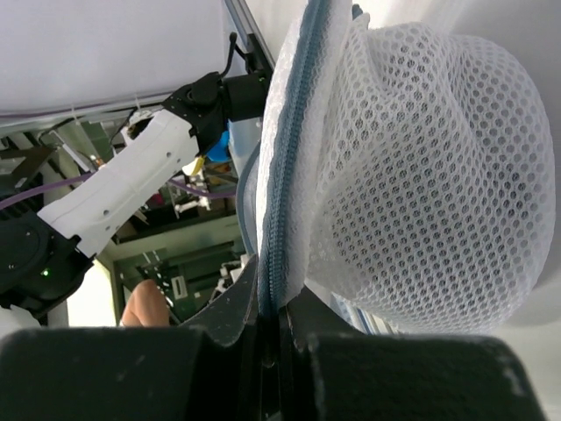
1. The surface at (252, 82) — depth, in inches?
18.7 inches.
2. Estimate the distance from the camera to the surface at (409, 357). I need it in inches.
1.3 inches.
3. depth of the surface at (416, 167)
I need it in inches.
5.0 inches.
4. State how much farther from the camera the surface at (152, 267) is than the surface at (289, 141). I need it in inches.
171.4 inches.
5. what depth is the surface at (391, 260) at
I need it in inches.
5.5 inches.
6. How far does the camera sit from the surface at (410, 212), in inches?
5.3 inches.
